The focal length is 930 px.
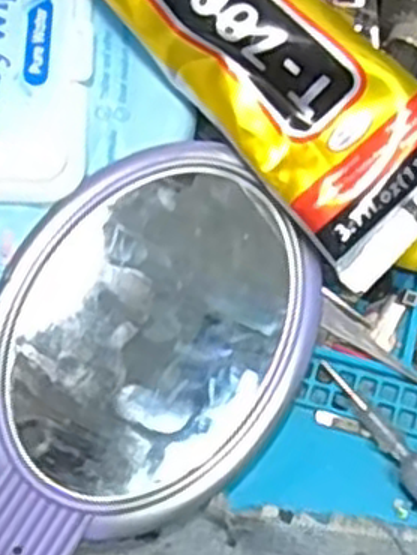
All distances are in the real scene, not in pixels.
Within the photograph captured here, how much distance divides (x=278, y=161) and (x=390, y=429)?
78mm

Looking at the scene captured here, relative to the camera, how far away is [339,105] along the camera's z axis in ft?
0.827

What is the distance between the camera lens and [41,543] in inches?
9.25

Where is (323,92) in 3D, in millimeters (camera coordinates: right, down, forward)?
(32, -51, 252)

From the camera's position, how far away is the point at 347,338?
0.853ft

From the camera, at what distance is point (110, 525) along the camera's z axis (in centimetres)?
23.9

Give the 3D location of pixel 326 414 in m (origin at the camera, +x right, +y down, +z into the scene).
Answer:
(0.032, 0.037, 0.256)

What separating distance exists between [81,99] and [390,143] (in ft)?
0.294

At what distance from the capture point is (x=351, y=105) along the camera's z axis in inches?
9.86

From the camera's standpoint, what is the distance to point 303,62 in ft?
0.820

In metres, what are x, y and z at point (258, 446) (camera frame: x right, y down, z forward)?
(0.014, 0.045, 0.254)

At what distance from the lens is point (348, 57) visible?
0.249 metres

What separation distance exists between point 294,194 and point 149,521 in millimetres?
93

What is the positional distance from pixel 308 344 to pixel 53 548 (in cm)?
8.4

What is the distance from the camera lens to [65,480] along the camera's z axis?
0.795 feet

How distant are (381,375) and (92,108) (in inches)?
4.40

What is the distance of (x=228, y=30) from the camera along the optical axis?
250 millimetres

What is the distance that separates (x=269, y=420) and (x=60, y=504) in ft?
0.190
